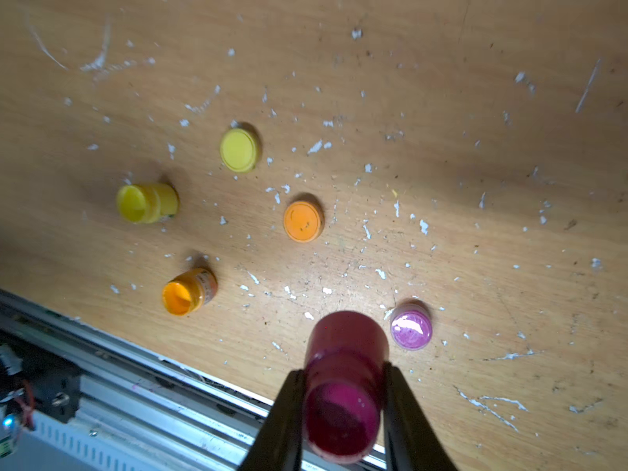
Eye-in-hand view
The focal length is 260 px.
- What's the z-distance of the magenta lid at (410, 329) from the camera? I need it in centimetres. Answer in a sentence.
- Its depth is about 20.5 centimetres.
- The open orange jar at (188, 291) is how far from the camera? I need it in centimetres. Answer in a sentence.
- That's 23.4 centimetres.
- Between the open orange jar at (188, 291) and the open magenta paint jar at (347, 334), how far is it? I need it in centimetres. Tell me briefly.
- About 18.6 centimetres.
- Could you estimate how far the open yellow jar at (146, 203) is from the camera? I need it in centimetres. Tell me briefly.
- 23.0 centimetres or so.
- The open magenta paint jar at (347, 334) or pixel (112, 34), farther from camera? Answer in a sentence.
- I'd go with pixel (112, 34).
- Pixel (377, 168) is how far from the camera? I need it in centimetres. Tell me briefly.
- Estimated at 20.3 centimetres.
